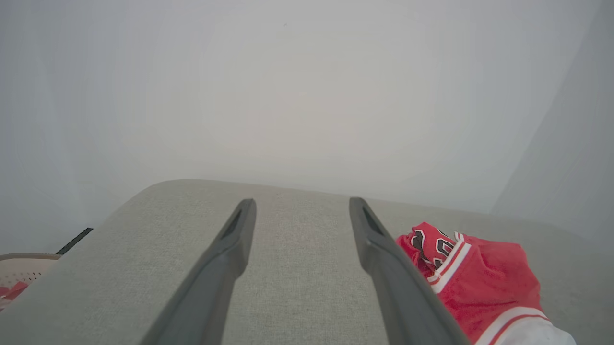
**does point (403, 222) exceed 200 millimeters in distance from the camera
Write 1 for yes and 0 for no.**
1

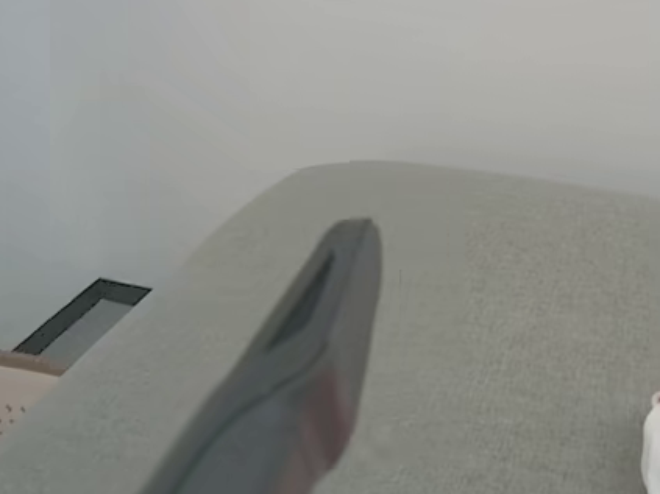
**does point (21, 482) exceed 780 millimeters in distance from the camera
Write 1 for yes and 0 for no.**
0

